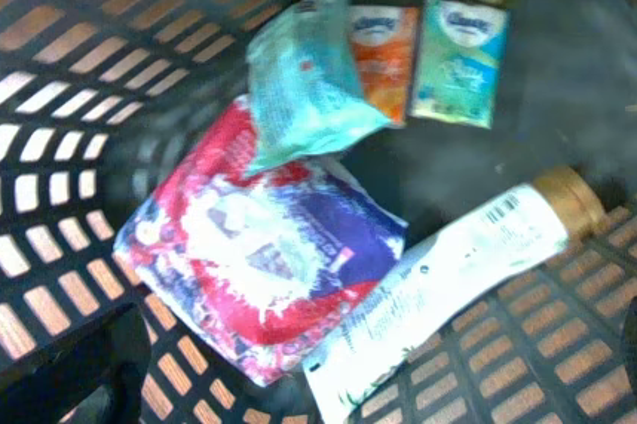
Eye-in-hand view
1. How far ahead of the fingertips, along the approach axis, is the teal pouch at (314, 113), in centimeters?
15.3 cm.
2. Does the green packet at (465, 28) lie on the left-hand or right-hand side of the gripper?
Right.
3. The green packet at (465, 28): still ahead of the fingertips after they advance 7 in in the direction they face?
Yes.
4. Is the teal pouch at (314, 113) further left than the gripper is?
Yes.
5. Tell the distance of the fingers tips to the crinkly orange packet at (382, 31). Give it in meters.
0.233 m.
